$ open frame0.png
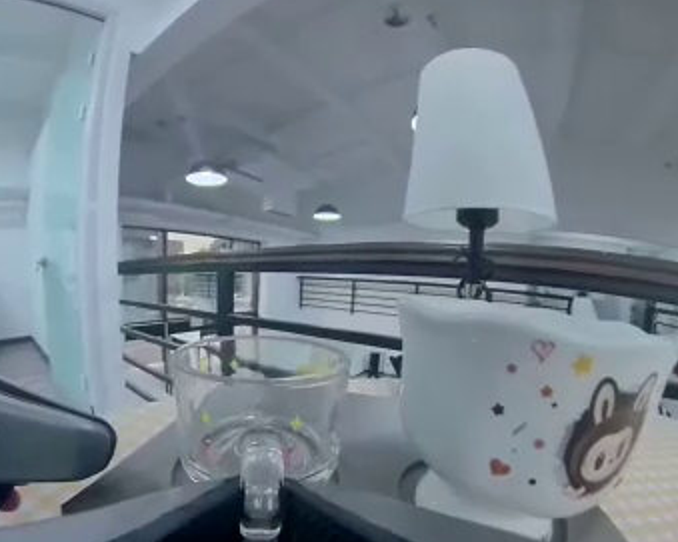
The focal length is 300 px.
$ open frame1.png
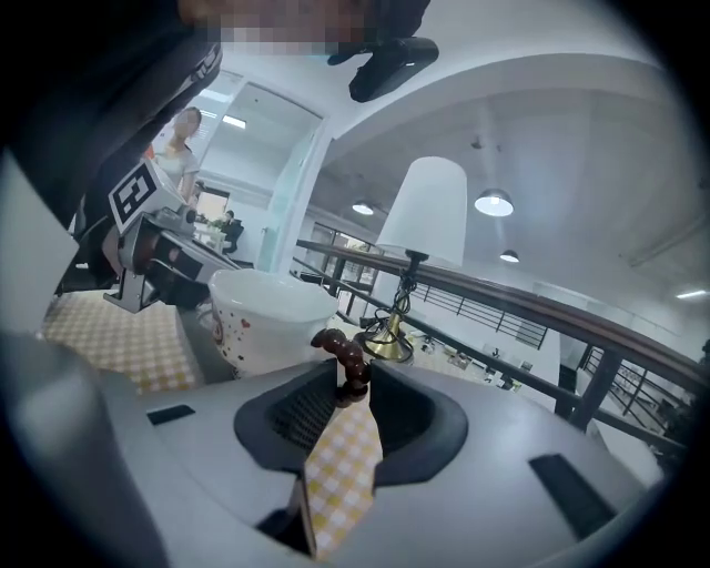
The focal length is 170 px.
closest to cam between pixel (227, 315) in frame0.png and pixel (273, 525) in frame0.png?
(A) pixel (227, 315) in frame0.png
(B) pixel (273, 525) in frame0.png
(B)
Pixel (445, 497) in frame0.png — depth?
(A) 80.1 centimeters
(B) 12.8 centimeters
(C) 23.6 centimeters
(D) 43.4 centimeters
(B)
